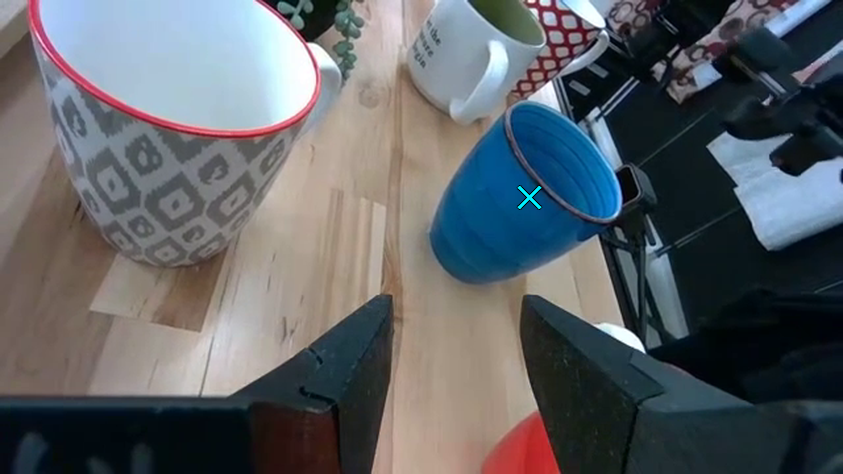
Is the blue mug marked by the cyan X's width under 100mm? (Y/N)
Y
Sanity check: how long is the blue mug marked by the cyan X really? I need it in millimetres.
Estimated 119mm.
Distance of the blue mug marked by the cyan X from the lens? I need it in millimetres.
It's roughly 216mm from the lens.
